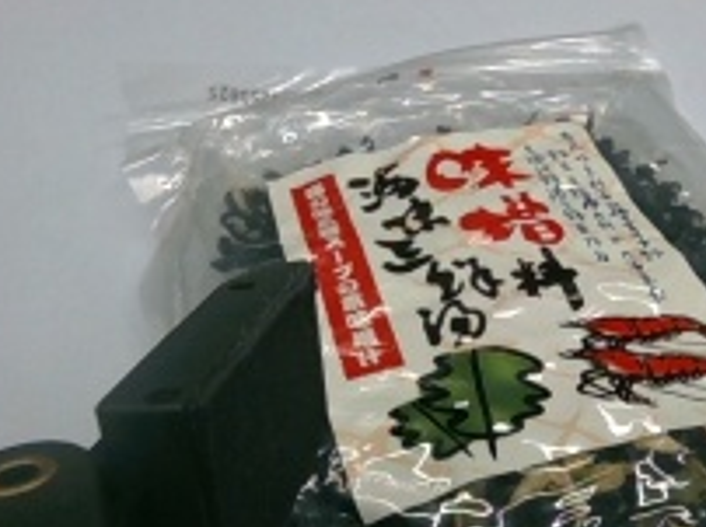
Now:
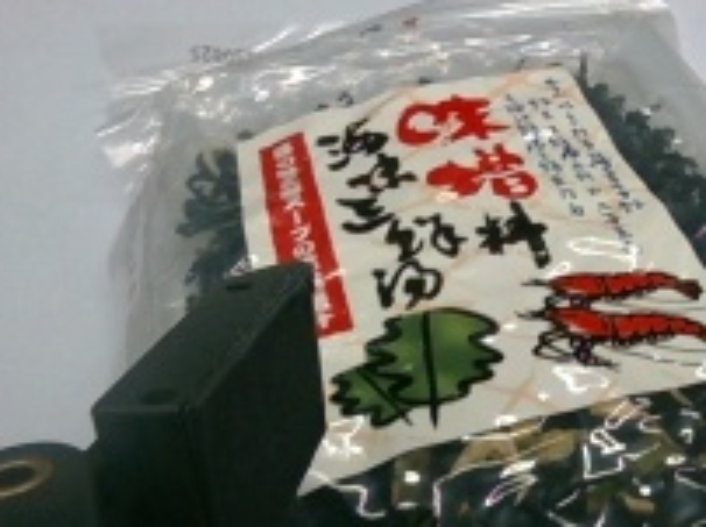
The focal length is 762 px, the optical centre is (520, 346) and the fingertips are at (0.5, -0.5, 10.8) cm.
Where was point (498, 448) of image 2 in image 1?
[554, 479]
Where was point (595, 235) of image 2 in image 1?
[623, 281]
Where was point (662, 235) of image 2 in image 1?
[682, 282]
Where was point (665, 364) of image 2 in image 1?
[698, 402]
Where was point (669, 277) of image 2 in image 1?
[692, 321]
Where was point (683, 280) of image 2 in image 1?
[705, 325]
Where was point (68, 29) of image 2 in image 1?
[81, 63]
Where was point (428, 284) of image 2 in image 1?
[472, 323]
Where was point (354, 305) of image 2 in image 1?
[403, 341]
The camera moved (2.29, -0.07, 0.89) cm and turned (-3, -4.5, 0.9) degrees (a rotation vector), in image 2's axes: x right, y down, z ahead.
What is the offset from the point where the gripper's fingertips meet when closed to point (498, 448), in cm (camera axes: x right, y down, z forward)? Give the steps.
Same point in image 1: (554, 479)
Lens distortion: small
With the camera's turn undone = (554, 479) rotated by (3, 4.5, -0.9) degrees = (616, 438)
Disparity in x = 616 - 498 = 118 px
Pixels from centre = 616 - 520 = 96 px
Depth = (focal length * move right - pixels from centre * move ahead) / disparity = (762 * 2.29 - 96 * 0.89) / 118 = (1744.98 - 85.44) / 118 = 1659.54 / 118 = 14.1 cm
Right of the camera = (x - centre x) * depth / focal length = (498 - 520) * 14.1 / 762 = -0.4 cm
Down from the camera = (y - centre y) * depth / focal length = (448 - 346) * 14.1 / 762 = 1.9 cm
From the fingertips = (right, down, depth) - fingertips = (-0.4, 1.9, 14.1) - (0.5, -0.5, 10.8) = (-0.9, 2.4, 3.3) cm
Between the fingers? no
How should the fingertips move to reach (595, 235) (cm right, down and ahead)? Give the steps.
Same point in image 1: (623, 281)
Lens distortion: small
With the camera's turn undone = (623, 281) rotated by (3, 4.5, -0.9) degrees = (684, 237)
Disparity in x = 684 - 595 = 89 px
Pixels from centre = 684 - 520 = 164 px
Depth = (focal length * move right - pixels from centre * move ahead) / disparity = (762 * 2.29 - 164 * 0.89) / 89 = (1744.98 - 145.96) / 89 = 1599.02 / 89 = 18.0 cm
Right of the camera = (x - centre x) * depth / focal length = (595 - 520) * 18.0 / 762 = 1.8 cm
Down from the camera = (y - centre y) * depth / focal length = (235 - 346) * 18.0 / 762 = -2.6 cm
From the fingertips = (right, down, depth) - fingertips = (1.8, -2.6, 18.0) - (0.5, -0.5, 10.8) = (1.3, -2.1, 7.2) cm
Between the fingers? no
